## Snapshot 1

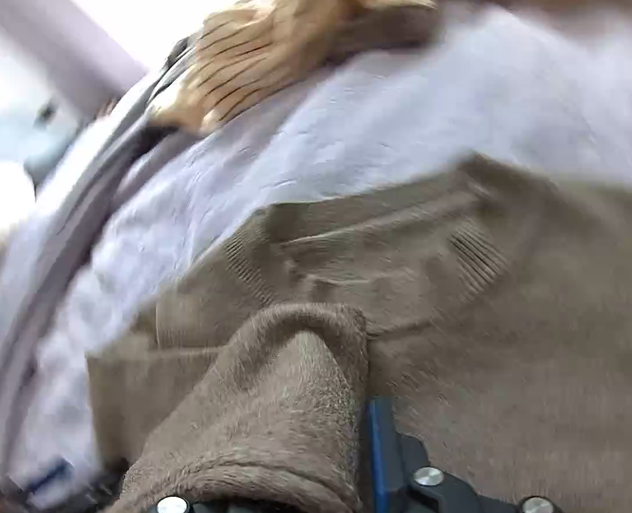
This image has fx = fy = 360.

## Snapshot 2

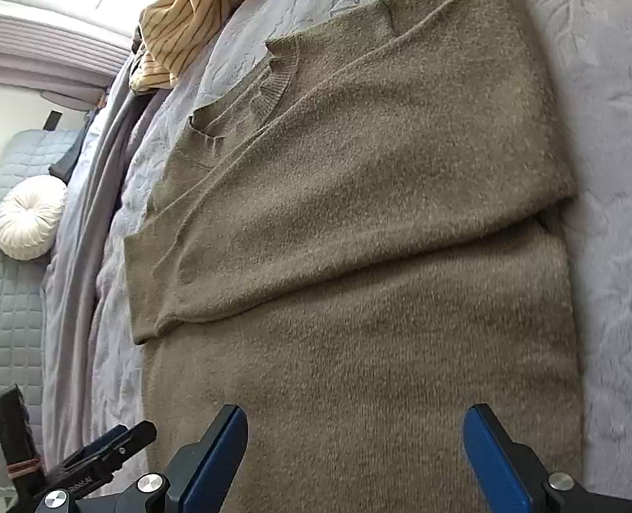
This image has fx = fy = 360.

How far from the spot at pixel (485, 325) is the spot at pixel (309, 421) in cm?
10.6 cm.
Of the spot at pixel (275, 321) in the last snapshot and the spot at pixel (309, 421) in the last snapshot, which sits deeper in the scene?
The spot at pixel (275, 321) in the last snapshot.
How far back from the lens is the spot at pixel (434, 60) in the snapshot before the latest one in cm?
28.4 cm.
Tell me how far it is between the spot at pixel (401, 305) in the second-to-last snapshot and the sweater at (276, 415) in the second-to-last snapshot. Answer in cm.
10.0 cm.
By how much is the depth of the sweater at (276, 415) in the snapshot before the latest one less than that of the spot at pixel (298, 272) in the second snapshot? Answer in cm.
10.1 cm.
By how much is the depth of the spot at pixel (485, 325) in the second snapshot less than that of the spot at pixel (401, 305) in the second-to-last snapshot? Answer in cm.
5.1 cm.
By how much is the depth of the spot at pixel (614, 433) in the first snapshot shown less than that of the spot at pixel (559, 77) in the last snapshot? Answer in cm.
3.0 cm.
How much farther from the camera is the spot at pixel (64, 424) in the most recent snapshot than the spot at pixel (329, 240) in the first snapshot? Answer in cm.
40.6 cm.
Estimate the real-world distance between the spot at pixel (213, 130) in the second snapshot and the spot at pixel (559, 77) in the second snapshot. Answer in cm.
31.7 cm.
